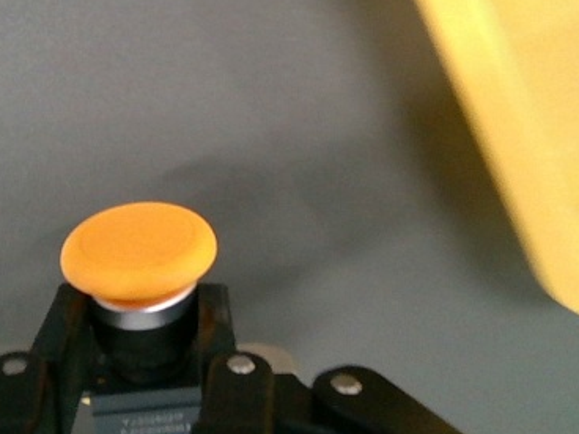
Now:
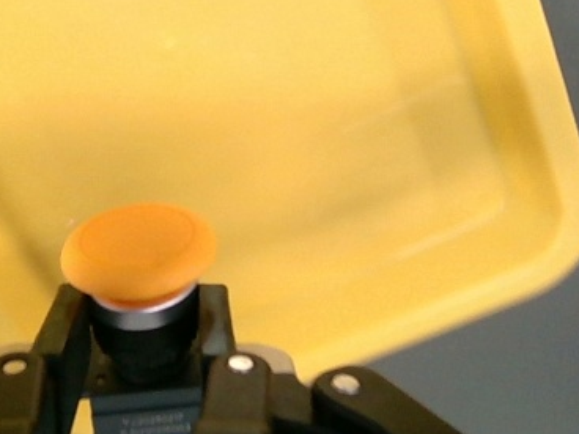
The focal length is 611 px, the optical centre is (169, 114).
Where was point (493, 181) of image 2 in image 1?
out of view
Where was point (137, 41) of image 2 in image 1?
out of view
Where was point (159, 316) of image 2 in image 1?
moved
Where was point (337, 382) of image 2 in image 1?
on the gripper
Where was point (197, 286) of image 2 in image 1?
on the gripper
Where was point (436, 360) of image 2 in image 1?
out of view
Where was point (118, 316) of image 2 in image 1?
moved
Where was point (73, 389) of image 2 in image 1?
on the gripper
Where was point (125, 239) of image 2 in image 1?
moved
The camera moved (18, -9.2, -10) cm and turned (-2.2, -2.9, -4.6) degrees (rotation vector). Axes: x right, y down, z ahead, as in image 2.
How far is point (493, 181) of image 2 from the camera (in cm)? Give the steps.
Same point in image 1: out of view, so can't triangulate
Depth by eye ≈ 27.8 cm
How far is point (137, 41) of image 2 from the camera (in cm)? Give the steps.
Same point in image 1: out of view, so can't triangulate
Depth by eye ≈ 25.6 cm
